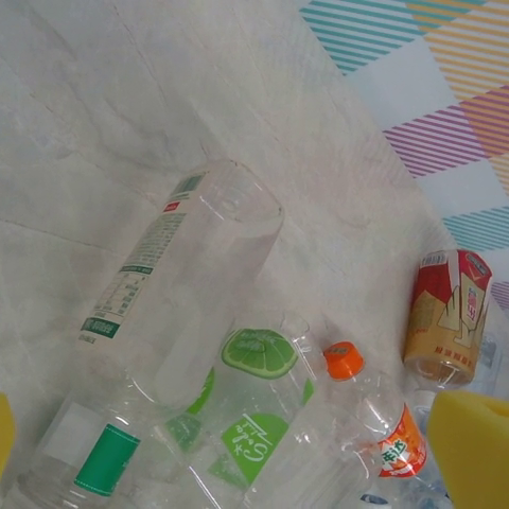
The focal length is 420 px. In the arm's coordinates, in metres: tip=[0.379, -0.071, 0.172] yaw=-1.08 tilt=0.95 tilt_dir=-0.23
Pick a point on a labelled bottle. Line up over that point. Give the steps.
Labelled bottle: at (153, 333)
Spot straight below the gripper: (10, 375)
Offset right in the picture ≈ 0.042 m
Offset up in the picture ≈ 0.019 m
Picture right, in the arm's axes = (cos(yaw), sin(yaw)) = (cos(-1.08), sin(-1.08)) = (0.471, -0.882)
Picture up, in the arm's axes = (-sin(yaw), cos(yaw)) = (0.882, 0.471)
Move = offset right × picture right + offset up × picture up = 0.042 × (0.471, -0.882) + 0.019 × (0.882, 0.471) = (0.037, -0.028) m
Goal = tip + move = (0.379, -0.071) + (0.037, -0.028) = (0.416, -0.099) m
Length of the move = √(0.037² + (-0.028)²) = 0.046 m
Lined up before moving (within 0.02 m)? 0.046 ≥ 0.02, so no
